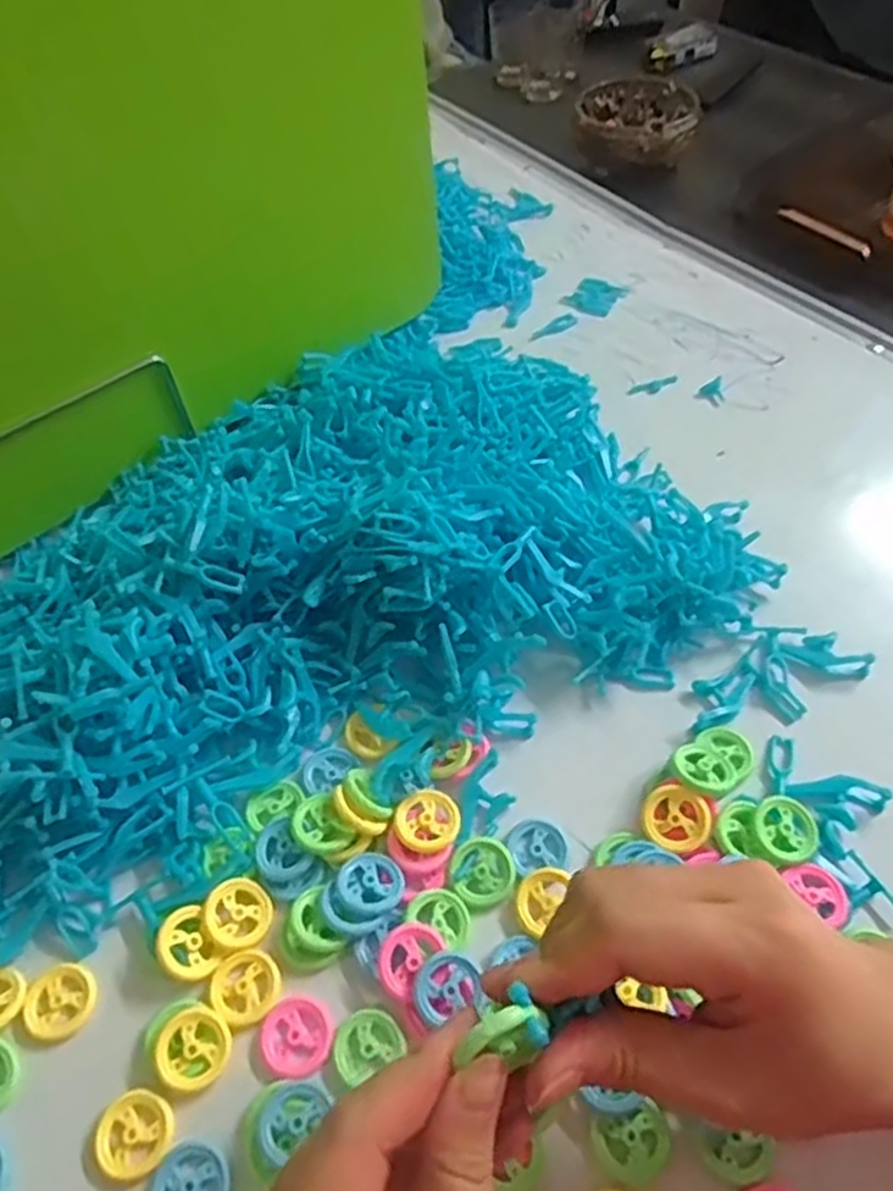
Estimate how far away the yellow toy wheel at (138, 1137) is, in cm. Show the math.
Edge pixels: (133, 1089), (133, 1184)
Real size ≈ 3.7 cm
Size in pixels = 1184 - 1089 = 95 px
Focal length ≈ 820 px
Depth = focal length × real size / size in pixels = 820 × 3.7 / 95 = 31.9 cm
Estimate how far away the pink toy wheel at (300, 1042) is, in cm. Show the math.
Edge pixels: (295, 995), (295, 1079)
Real size ≈ 3.4 cm
Size in pixels = 1079 - 995 = 84 px
Depth = focal length × real size / size in pixels = 820 × 3.4 / 84 = 33.2 cm
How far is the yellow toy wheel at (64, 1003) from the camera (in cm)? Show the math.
Edge pixels: (59, 964), (59, 1042)
Real size ≈ 3.3 cm
Size in pixels = 1042 - 964 = 78 px
Depth = focal length × real size / size in pixels = 820 × 3.3 / 78 = 34.7 cm
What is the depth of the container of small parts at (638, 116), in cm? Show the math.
Edge pixels: (574, 121), (700, 121)
Real size ≈ 14.6 cm
Size in pixels = 700 - 574 = 126 px
Depth = focal length × real size / size in pixels = 820 × 14.6 / 126 = 95.0 cm
